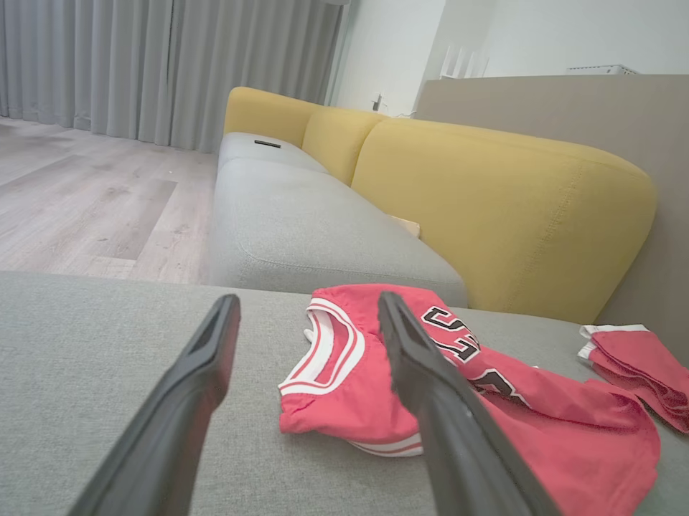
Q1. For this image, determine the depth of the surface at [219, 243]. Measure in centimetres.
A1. Roughly 80 cm from the viewpoint.

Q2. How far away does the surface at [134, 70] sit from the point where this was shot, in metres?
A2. Maybe 2.99 m.

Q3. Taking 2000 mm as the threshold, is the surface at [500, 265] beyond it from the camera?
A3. Nope.

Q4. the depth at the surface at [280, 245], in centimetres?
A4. I'd estimate 70 cm.

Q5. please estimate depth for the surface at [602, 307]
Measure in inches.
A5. It's roughly 36 in from the lens.

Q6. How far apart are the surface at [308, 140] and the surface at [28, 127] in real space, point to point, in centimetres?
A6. My estimate is 235 cm.

